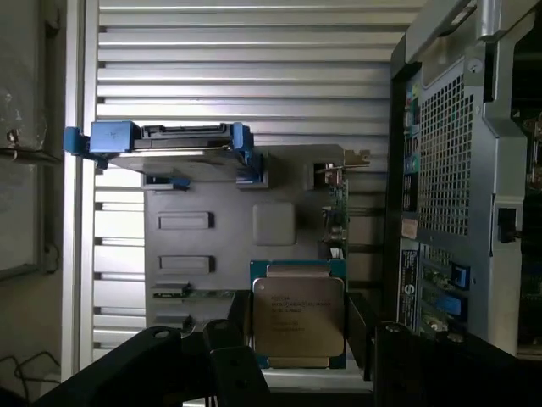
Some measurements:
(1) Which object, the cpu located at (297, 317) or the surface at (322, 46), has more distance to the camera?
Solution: The surface at (322, 46).
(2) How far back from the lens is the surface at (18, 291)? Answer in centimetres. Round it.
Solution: 125 cm.
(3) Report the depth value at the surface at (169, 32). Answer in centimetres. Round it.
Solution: 37 cm.
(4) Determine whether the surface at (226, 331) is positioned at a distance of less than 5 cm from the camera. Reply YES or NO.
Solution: NO.
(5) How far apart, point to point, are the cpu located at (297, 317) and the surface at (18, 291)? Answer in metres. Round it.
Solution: 1.49 m.
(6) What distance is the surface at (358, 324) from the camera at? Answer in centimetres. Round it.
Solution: 13 cm.
